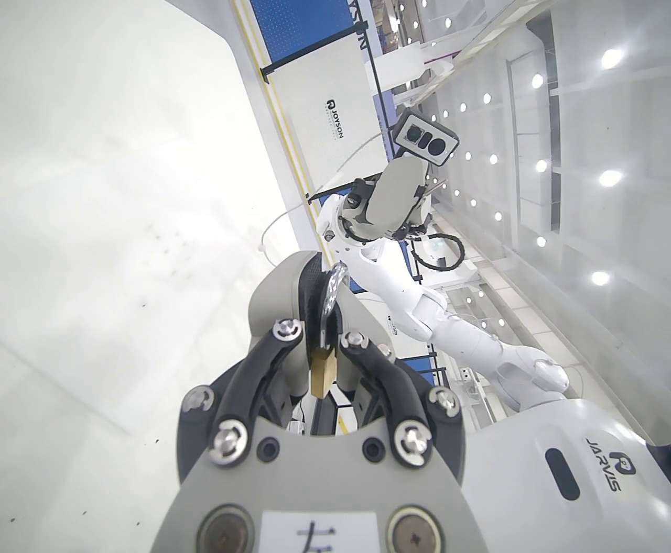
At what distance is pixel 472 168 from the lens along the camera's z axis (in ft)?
29.663

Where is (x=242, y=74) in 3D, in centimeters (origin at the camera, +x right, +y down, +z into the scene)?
(-75.4, -182.2, 216.9)

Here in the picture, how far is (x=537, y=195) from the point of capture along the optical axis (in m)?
7.502

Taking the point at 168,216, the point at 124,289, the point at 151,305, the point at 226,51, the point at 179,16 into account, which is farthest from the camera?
the point at 226,51

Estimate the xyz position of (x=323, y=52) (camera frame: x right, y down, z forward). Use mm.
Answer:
(-25, -2259, 2418)

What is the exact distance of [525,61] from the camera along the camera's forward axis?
21.375 feet

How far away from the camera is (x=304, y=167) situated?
3092 mm

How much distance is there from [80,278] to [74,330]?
1.63 inches

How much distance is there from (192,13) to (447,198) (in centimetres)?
1090.7

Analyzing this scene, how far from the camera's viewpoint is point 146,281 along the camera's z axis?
0.819 ft

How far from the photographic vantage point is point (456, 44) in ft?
24.472

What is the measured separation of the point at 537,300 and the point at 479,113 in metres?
6.461

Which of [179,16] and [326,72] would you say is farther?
[326,72]

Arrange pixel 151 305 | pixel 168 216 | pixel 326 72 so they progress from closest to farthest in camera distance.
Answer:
pixel 151 305 < pixel 168 216 < pixel 326 72

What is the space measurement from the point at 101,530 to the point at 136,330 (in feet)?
0.523

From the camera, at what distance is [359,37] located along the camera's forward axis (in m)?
2.323

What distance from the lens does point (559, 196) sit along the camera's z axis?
713.2cm

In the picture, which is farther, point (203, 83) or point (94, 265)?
point (203, 83)

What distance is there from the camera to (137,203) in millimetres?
252

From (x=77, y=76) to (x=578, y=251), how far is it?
9921 mm

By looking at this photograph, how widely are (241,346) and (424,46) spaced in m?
11.130

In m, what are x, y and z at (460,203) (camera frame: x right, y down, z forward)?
(5.423, -2.959, 10.016)

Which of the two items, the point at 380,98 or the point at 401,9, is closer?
the point at 380,98
